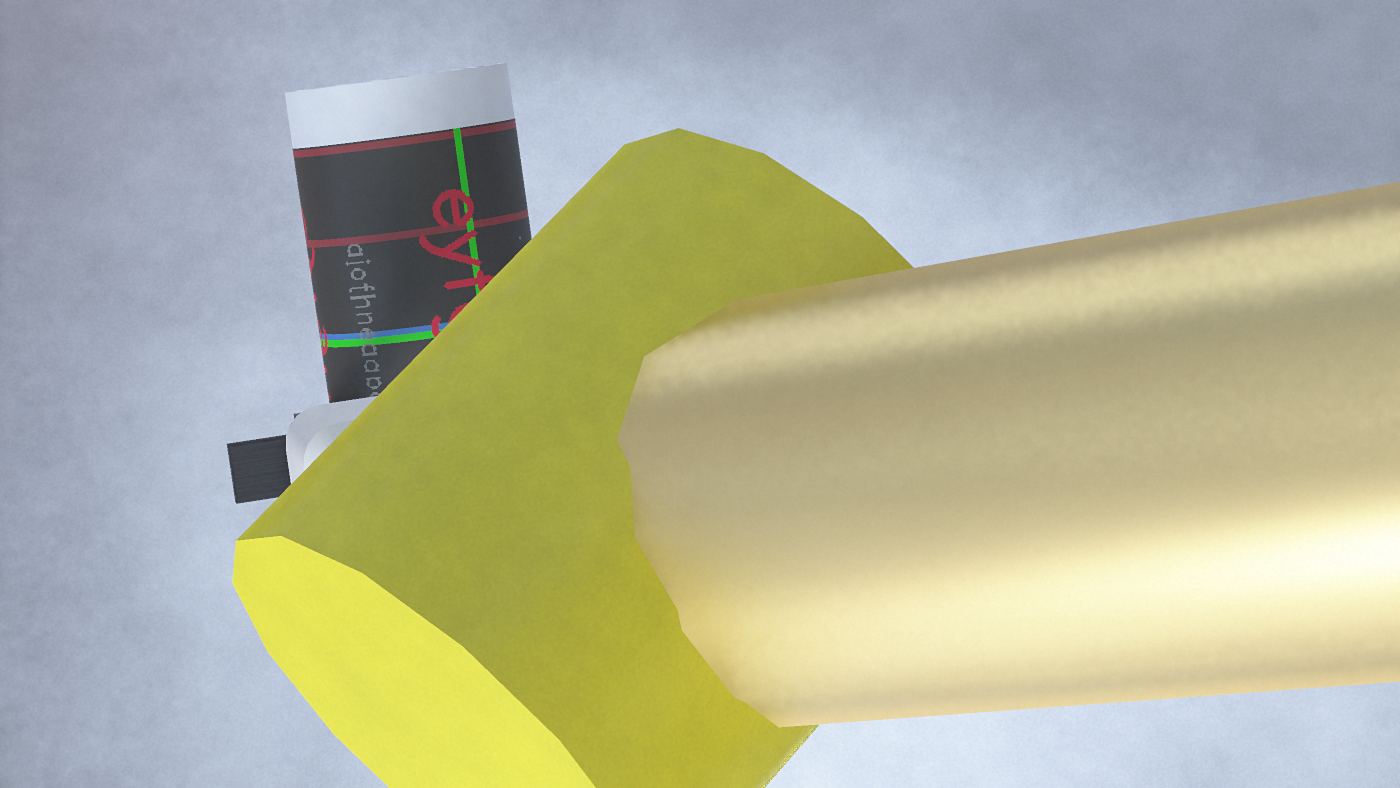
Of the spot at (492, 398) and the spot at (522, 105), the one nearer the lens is the spot at (492, 398).
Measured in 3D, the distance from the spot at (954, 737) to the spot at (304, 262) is 0.29 meters.
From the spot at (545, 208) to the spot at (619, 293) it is 0.62 meters.
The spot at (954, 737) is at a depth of 1.17 meters.
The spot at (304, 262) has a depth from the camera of 1.28 meters.
